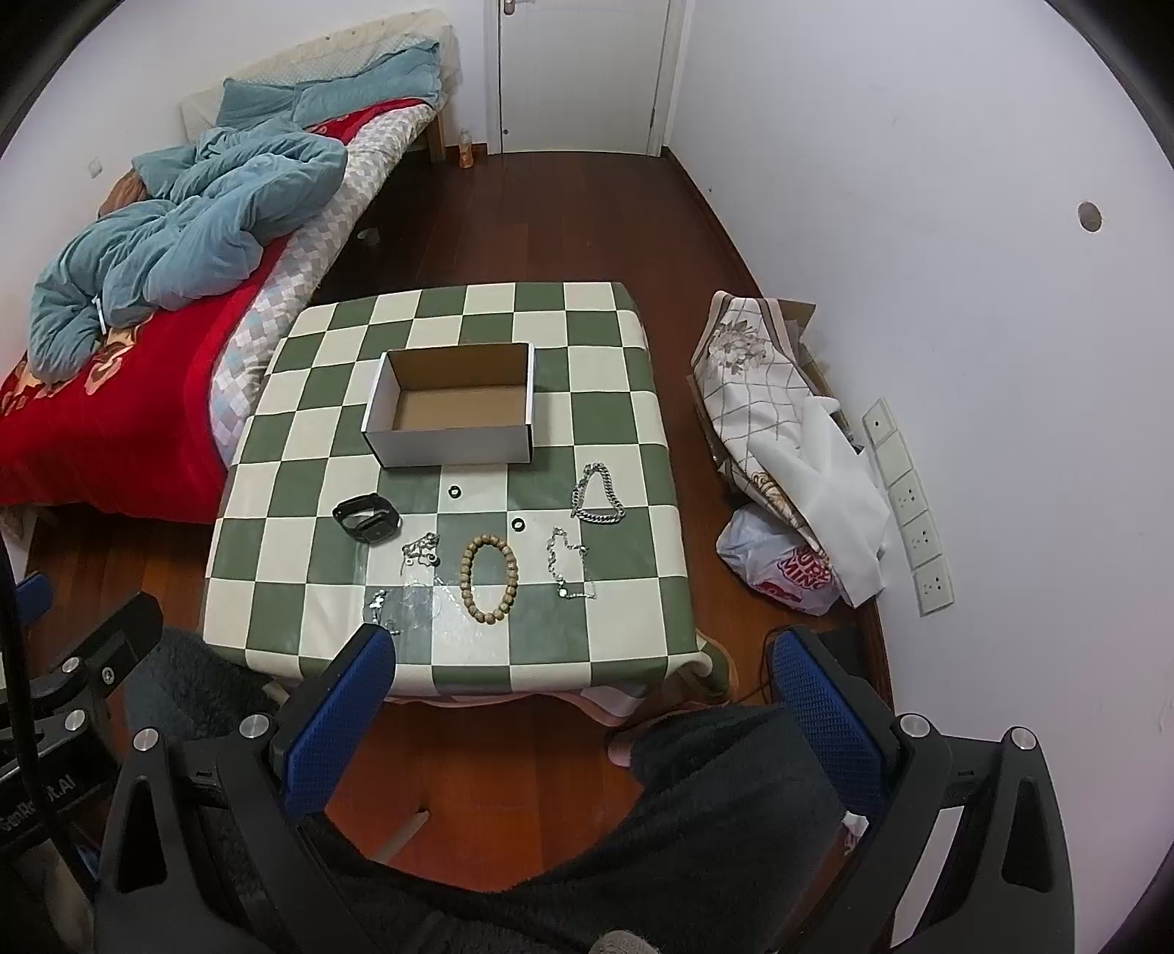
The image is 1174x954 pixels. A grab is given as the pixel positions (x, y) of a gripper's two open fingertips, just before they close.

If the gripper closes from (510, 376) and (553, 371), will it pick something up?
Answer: Yes

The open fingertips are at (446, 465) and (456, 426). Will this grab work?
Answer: Yes

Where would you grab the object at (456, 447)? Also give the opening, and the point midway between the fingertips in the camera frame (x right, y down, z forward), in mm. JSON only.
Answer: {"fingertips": [[512, 390], [550, 385]], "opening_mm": 44, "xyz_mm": [-60, -127, 506]}

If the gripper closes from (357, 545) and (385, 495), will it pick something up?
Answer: Yes

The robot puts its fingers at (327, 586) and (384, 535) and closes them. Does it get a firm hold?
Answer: No

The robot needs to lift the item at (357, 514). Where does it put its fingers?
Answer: [[350, 545], [383, 492]]

